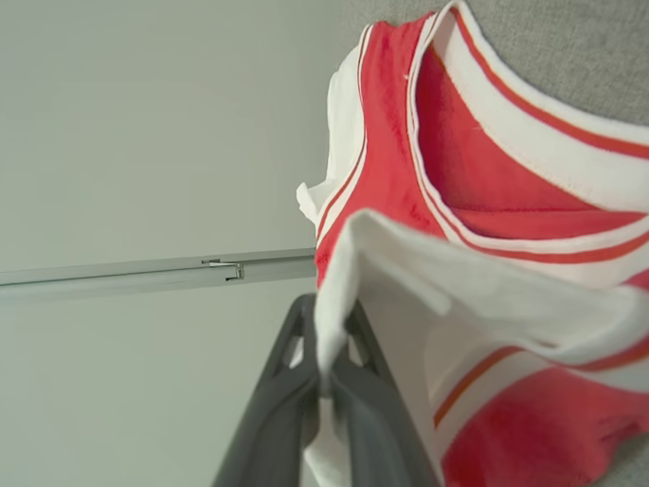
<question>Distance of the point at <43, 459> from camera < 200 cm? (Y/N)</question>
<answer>Y</answer>
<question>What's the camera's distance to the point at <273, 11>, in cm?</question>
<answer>60.2</answer>
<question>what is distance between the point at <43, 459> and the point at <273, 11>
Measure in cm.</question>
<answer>91.0</answer>
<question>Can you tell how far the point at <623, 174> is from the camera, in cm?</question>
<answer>12.9</answer>
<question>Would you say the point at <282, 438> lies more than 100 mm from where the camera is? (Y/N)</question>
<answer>N</answer>
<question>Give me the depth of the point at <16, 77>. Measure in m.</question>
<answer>0.548</answer>
